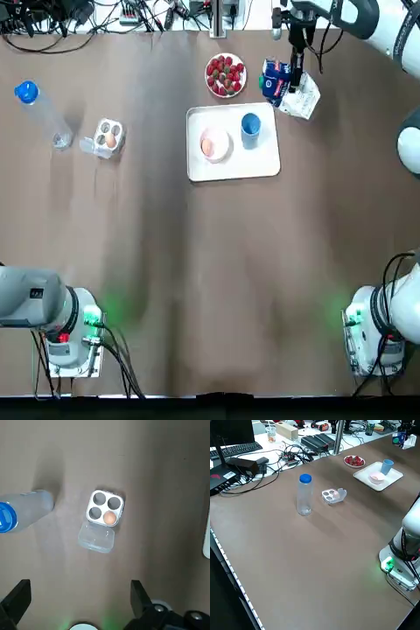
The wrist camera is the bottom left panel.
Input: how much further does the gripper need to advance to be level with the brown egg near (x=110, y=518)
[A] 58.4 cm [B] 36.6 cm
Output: B
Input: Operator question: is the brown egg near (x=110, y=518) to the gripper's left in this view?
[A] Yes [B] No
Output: B
